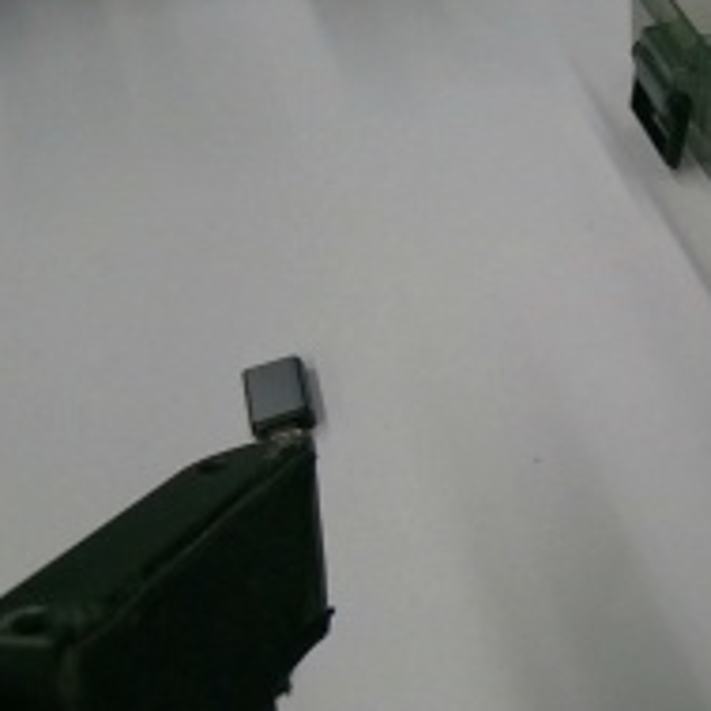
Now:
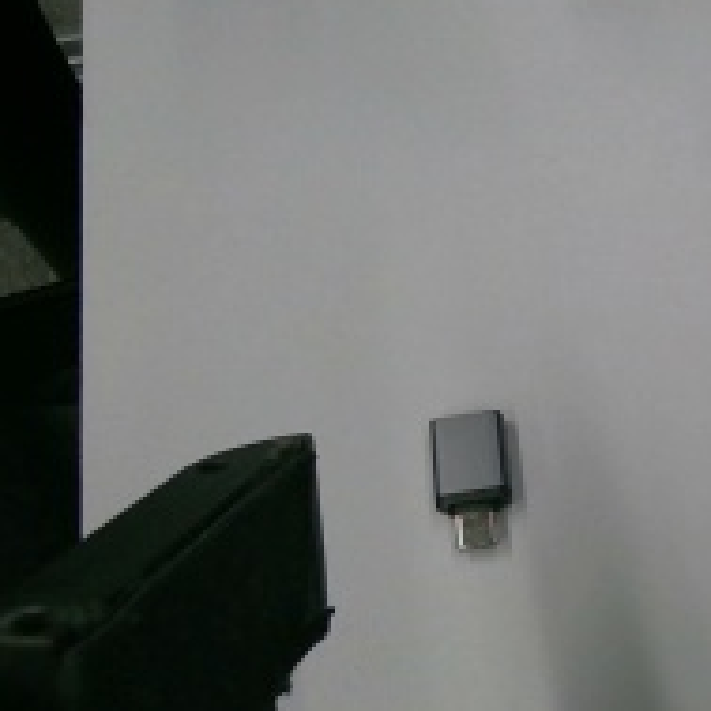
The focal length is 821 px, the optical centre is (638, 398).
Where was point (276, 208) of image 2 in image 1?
[104, 247]
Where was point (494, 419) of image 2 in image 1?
[294, 364]
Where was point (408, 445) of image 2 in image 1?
[227, 394]
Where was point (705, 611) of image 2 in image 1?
[477, 476]
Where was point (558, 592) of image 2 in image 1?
[359, 483]
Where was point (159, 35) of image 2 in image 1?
out of view
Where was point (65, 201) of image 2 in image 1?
out of view
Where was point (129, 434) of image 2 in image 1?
out of view
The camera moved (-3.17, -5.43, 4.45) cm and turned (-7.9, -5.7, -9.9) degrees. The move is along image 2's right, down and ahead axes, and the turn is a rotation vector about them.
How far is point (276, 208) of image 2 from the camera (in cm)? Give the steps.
Match in image 1: (104, 247)
Lens distortion: small
With the camera's turn undone = (104, 247) rotated by (7.9, 5.7, 9.9) degrees = (236, 56)
Shift in y = 56 - 208 = -152 px
Pixels from centre = 56 - 398 = -342 px
Depth = (focal length * move down - pixels from centre * move ahead) / shift = (821 * (-5.43) - (-342) * 4.45) / (-152) = (-4458.03 - (-1521.9)) / (-152) = -2936.13 / (-152) = 19.3 cm
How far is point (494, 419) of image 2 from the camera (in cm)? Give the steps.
Match in image 1: (294, 364)
Lens distortion: small
With the camera's turn undone = (294, 364) rotated by (7.9, 5.7, 9.9) degrees = (401, 202)
Shift in y = 202 - 419 = -217 px
Pixels from centre = 202 - 398 = -196 px
Depth = (focal length * move down - pixels from centre * move ahead) / shift = (821 * (-5.43) - (-196) * 4.45) / (-217) = (-4458.03 - (-872.2)) / (-217) = -3585.83 / (-217) = 16.5 cm
